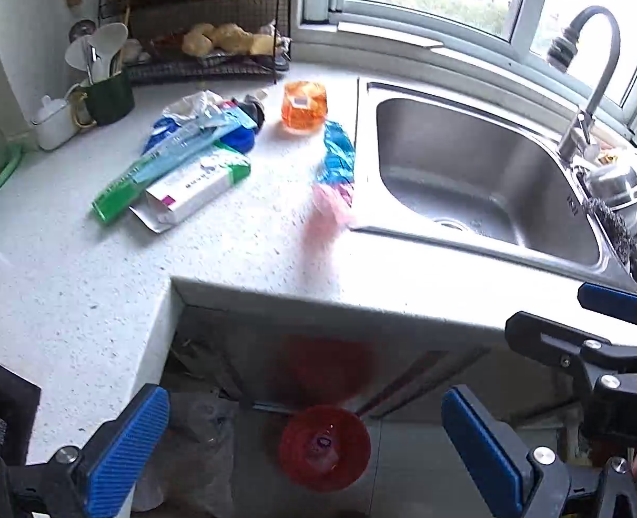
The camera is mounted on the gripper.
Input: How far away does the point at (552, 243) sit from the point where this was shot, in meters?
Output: 0.515
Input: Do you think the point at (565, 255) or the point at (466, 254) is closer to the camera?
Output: point at (466, 254)
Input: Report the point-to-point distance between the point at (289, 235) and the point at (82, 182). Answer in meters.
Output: 0.313
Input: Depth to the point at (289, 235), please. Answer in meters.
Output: 0.314
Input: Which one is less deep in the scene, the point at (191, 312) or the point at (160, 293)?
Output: point at (160, 293)
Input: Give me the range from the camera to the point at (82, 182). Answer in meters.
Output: 0.352
